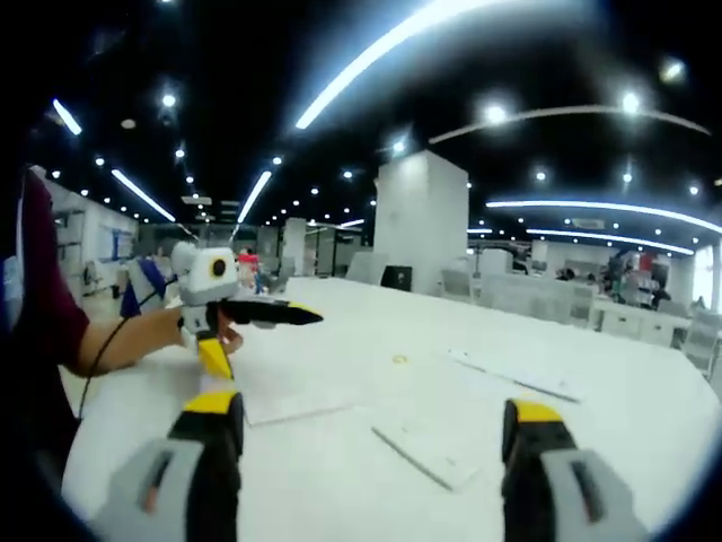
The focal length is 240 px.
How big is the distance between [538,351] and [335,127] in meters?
3.13

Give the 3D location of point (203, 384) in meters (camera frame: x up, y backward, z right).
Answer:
(-0.129, -0.238, -0.219)

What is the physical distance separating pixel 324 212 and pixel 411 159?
288.8 cm

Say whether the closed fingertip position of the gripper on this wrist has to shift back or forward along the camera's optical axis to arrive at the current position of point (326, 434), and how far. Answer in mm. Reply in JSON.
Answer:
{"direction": "forward", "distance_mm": 67}

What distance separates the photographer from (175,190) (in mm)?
3234

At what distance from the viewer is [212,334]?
17.6 centimetres

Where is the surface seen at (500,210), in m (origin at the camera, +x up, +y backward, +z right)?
(1.654, -4.401, 2.830)

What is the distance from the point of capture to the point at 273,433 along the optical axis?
0.18 m

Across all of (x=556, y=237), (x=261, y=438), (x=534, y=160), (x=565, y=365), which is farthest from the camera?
(x=556, y=237)

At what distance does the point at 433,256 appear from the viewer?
9.307 feet

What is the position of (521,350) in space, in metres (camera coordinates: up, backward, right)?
(-0.131, -0.406, 0.314)

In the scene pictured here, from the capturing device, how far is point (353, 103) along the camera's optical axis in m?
2.07

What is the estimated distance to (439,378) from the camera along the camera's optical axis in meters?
0.31

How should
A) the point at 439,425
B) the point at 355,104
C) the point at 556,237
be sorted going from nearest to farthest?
the point at 439,425 → the point at 355,104 → the point at 556,237

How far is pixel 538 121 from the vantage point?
68.80 inches

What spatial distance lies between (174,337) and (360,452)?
0.944 feet

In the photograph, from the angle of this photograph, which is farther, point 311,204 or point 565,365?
point 311,204

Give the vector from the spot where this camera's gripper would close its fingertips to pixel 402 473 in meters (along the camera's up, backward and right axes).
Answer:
(-0.095, -0.019, 0.015)

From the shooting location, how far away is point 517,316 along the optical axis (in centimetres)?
70.5

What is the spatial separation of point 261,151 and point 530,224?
5653 mm

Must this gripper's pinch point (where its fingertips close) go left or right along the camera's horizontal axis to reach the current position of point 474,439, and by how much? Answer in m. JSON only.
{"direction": "right", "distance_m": 0.091}

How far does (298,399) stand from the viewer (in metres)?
0.25

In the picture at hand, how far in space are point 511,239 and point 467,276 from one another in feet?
11.99

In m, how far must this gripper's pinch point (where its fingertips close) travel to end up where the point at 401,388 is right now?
0.18

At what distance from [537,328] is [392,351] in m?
0.48

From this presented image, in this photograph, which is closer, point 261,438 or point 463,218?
point 261,438
